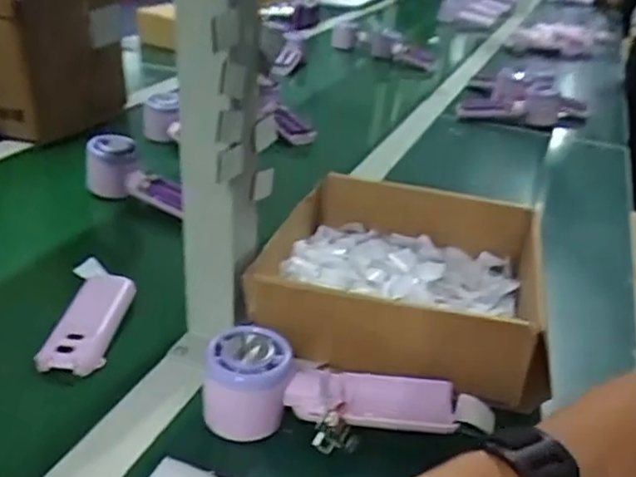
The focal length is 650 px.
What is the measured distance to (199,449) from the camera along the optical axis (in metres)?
0.405

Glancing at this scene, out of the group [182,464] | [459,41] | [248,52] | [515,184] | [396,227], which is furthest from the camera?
[459,41]

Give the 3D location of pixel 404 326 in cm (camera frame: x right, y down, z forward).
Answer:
(5.8, 5.9, 43.8)

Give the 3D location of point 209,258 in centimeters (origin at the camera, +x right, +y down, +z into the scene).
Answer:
(-7.9, 1.5, 47.5)

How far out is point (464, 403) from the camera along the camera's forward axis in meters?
0.454

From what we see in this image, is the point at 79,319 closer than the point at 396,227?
Yes

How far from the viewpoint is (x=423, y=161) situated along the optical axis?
42.87 inches

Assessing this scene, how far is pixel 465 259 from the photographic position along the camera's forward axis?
60.2 cm

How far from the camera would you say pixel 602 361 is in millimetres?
688

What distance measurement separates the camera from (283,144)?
3.045 ft

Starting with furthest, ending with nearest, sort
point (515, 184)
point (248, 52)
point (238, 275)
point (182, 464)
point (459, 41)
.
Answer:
point (459, 41) > point (515, 184) > point (238, 275) > point (248, 52) > point (182, 464)

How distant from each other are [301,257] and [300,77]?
0.870m

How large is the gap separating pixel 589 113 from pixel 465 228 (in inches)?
24.67

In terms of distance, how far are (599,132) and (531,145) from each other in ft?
0.445

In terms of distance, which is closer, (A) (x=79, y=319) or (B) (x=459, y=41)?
(A) (x=79, y=319)

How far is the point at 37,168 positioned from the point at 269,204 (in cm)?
38.2

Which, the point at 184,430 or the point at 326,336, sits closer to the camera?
the point at 184,430

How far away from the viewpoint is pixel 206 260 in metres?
0.478

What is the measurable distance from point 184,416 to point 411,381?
15.4 centimetres

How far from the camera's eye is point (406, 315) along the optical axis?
434 millimetres

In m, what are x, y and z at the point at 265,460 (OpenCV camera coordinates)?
(-0.033, 0.140, 0.407)

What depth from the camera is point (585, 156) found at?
1104 millimetres

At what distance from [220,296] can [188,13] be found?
204mm
